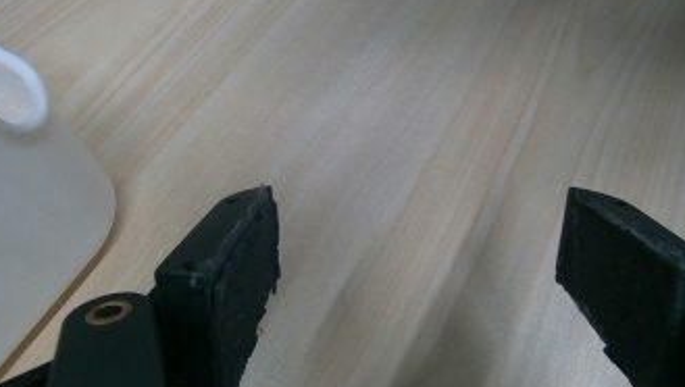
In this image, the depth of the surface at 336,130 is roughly 6 inches.
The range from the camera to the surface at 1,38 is 7 inches.
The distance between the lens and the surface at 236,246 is 3 inches.
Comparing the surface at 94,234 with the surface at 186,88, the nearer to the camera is the surface at 94,234.
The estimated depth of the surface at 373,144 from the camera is 6 inches.
